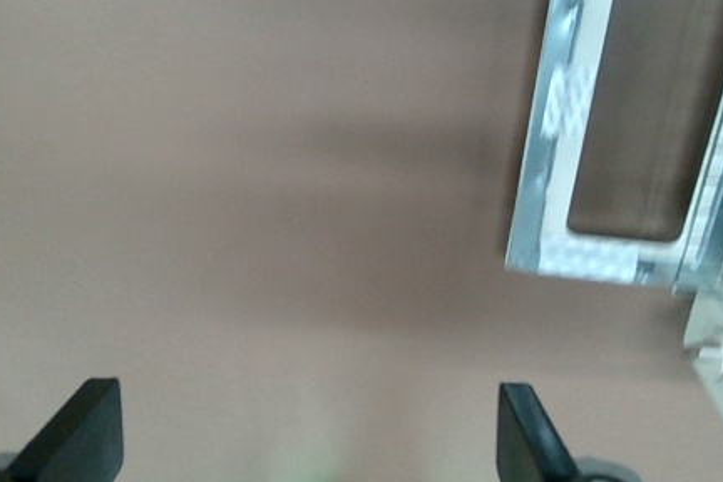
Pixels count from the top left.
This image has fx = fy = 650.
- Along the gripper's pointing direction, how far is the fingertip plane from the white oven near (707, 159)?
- Still 32.1 centimetres.
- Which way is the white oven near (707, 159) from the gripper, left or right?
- Easy: right.
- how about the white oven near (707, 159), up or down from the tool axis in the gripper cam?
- Up from the camera's view.
